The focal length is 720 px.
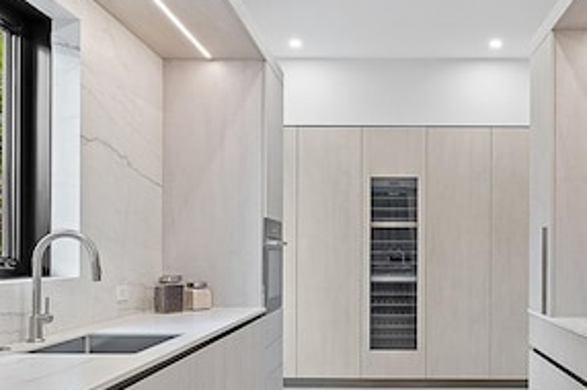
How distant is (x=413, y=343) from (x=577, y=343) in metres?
3.17

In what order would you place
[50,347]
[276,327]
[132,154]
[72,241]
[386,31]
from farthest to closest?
[386,31] > [276,327] > [132,154] > [72,241] > [50,347]

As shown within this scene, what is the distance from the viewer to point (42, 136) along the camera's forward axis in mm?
3024

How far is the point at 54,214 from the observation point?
3022 millimetres

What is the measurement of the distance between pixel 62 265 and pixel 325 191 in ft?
10.5

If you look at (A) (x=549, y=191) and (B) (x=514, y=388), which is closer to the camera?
(A) (x=549, y=191)

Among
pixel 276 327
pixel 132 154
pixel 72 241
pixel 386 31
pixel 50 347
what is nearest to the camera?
pixel 50 347

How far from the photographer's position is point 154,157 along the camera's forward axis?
151 inches

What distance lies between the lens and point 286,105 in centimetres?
615

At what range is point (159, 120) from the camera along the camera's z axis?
393cm

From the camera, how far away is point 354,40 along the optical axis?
18.4 ft

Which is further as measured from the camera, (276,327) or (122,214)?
(276,327)

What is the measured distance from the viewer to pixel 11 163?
9.63 feet

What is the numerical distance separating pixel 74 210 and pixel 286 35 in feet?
9.86

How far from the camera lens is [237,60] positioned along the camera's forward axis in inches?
156

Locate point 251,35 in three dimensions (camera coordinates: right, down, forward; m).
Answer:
(-0.19, -0.76, 3.60)

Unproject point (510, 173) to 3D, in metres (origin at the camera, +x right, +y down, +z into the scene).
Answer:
(1.79, -0.18, 5.77)

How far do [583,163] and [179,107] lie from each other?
211 cm

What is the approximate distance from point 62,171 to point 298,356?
3308 millimetres

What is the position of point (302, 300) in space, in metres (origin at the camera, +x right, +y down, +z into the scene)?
(0.09, 0.88, 5.90)

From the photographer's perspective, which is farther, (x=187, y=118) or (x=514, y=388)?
(x=514, y=388)

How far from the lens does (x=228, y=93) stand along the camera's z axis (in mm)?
3960

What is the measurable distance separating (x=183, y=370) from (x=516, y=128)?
427 centimetres
